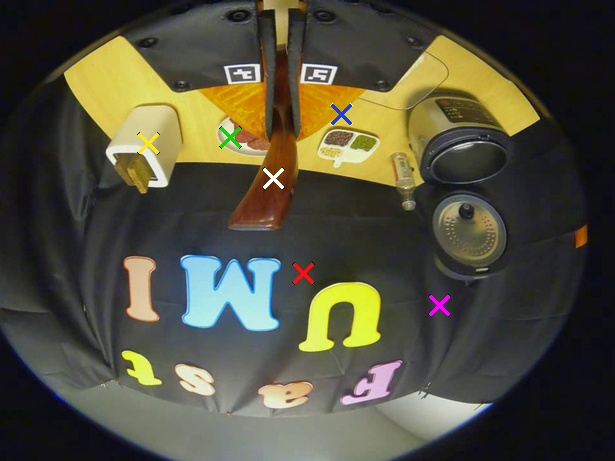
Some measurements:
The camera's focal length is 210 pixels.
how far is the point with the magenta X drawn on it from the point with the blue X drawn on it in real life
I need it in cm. 99.4 centimetres
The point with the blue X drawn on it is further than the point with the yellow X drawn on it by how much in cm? 14.2 centimetres
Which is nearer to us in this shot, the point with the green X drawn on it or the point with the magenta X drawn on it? the point with the green X drawn on it
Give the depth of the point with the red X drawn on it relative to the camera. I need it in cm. 74.0 centimetres
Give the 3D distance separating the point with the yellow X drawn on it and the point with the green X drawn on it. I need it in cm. 23.8 centimetres
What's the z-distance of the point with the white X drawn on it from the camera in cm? 10.2 centimetres
